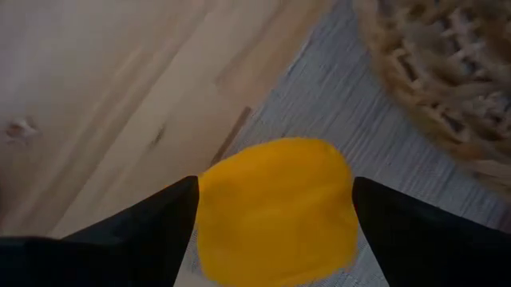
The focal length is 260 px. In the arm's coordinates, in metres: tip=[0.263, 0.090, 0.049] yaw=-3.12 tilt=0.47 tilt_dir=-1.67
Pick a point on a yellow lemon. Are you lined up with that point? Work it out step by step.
Yellow lemon: pixel (275, 211)
Going straight down, the gripper lands at: (273, 187)
Error right in the image ≈ 0.001 m
Error up in the image ≈ -0.013 m
Image right, in the arm's axes = (cos(yaw), sin(yaw)) = (cos(-3.12), sin(-3.12)) = (-1.000, -0.022)
Image up, in the arm's axes = (-sin(yaw), cos(yaw)) = (0.022, -1.000)
Move = error right × image right + error up × image up = 0.001 × (-1.000, -0.022) + (-0.013) × (0.022, -1.000) = (-0.001, 0.013) m
Goal = tip + move = (0.263, 0.090) + (-0.001, 0.013) = (0.262, 0.103) m
Distance to move = √((-0.001)² + 0.013²) = 0.013 m
Lined up (within 0.02 m)? 0.013 < 0.02, so yes
